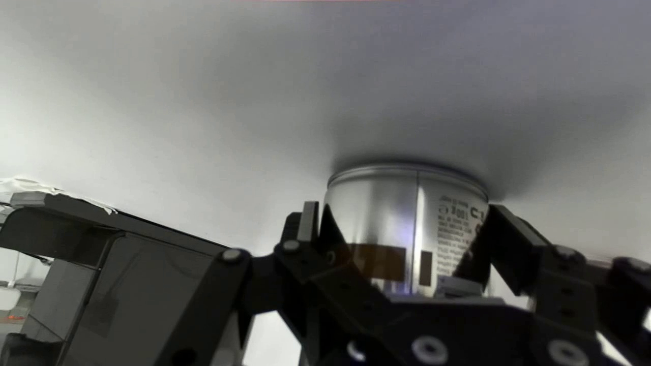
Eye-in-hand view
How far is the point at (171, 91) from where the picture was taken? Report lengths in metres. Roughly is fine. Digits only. 0.13
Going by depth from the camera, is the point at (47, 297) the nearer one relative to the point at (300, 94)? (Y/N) N.
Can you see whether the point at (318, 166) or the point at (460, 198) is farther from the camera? point at (318, 166)
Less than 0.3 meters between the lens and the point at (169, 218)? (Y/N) N.
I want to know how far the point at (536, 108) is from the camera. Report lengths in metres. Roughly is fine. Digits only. 0.09
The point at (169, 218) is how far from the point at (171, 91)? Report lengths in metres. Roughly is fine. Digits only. 0.35
